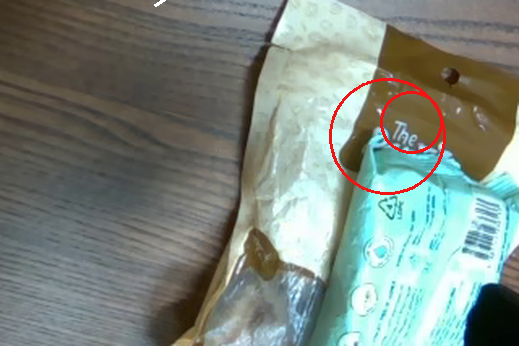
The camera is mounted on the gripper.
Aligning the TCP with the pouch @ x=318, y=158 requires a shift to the right.
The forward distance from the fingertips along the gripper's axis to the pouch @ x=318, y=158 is 11 centimeters.
